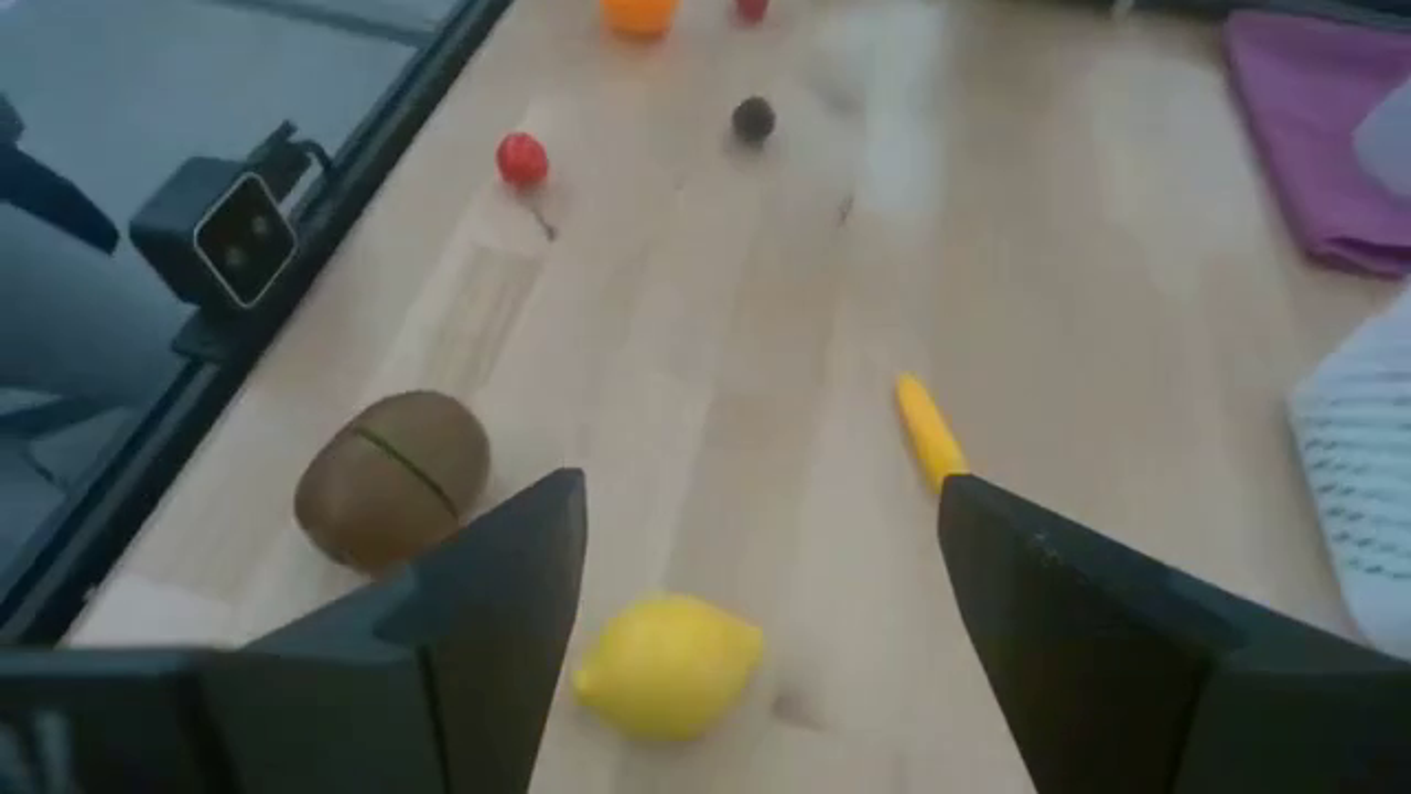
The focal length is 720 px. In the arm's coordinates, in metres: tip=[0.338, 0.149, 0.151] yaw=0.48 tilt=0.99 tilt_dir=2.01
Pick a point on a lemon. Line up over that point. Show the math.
Lemon: pixel (669, 662)
Going straight down, the gripper lands at: (709, 702)
Gap right in the image ~ -0.012 m
Gap up in the image ~ 0.011 m
Image right, in the arm's axes = (cos(yaw), sin(yaw)) = (cos(0.48), sin(0.48)) = (0.887, 0.462)
Image up, in the arm's axes = (-sin(yaw), cos(yaw)) = (-0.462, 0.887)
Move = gap right * image right + gap up * image up = -0.012 * (0.887, 0.462) + 0.011 * (-0.462, 0.887) = (-0.016, 0.004) m
Goal = tip + move = (0.338, 0.149) + (-0.016, 0.004) = (0.322, 0.153) m
Length of the move = sqrt((-0.016)**2 + 0.004**2) = 0.016 m
Lined up before the move (within 0.02 m)? 0.016 < 0.02, so yes
